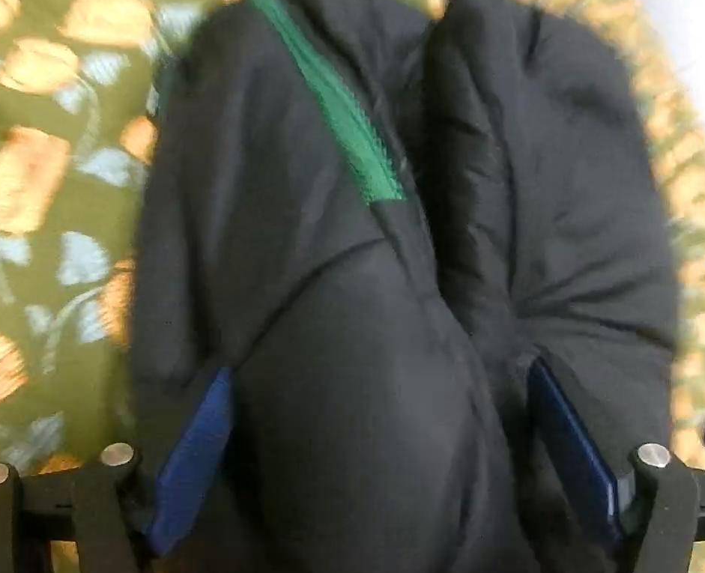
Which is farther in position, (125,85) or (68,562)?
(125,85)

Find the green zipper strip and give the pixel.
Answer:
(343,95)

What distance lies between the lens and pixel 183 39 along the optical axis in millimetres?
195

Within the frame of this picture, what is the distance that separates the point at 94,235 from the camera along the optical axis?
15.6cm

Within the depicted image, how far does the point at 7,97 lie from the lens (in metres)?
0.146

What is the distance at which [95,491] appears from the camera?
6.6cm

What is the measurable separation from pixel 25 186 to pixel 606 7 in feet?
2.728

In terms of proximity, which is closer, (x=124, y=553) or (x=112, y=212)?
(x=124, y=553)

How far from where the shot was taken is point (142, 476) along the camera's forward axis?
0.240 feet

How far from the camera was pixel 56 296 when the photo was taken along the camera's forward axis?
0.143m

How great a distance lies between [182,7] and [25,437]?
21.2cm

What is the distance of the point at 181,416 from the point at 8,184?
129 mm

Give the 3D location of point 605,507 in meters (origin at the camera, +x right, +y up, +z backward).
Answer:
(0.044, -0.041, -0.068)

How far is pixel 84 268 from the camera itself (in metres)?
0.151

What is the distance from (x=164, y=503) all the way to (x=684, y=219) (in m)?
0.594

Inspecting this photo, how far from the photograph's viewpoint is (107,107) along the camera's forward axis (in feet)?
0.555

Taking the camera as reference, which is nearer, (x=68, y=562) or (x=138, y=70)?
(x=68, y=562)

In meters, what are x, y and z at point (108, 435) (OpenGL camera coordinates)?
(-0.085, -0.053, -0.140)
